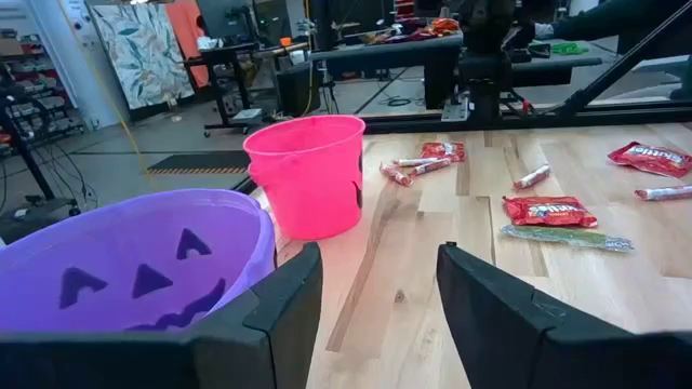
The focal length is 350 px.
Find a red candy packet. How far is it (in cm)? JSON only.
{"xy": [554, 211], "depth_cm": 39.1}
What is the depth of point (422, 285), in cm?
32.3
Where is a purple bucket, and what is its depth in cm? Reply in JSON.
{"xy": [135, 266], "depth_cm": 25.4}
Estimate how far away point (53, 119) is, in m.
4.459
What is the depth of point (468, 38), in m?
0.610
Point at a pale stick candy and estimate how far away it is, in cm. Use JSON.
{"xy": [573, 237], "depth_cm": 35.5}
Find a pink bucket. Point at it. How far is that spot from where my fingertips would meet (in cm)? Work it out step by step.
Where the fingertips would meet: at (381, 259), depth ≈ 11.0 cm
Pink bucket: at (328, 169), depth ≈ 36.9 cm
Forward = object depth − fingertip depth = 36.9 − 11.0 = 25.9 cm
Right of the fingertips ≈ -3.2 cm
Down from the fingertips ≈ -4.9 cm
Total distance = √(forward² + right² + down²) = √(25.9² + (-3.2)² + (-4.9)²) = 26.6 cm
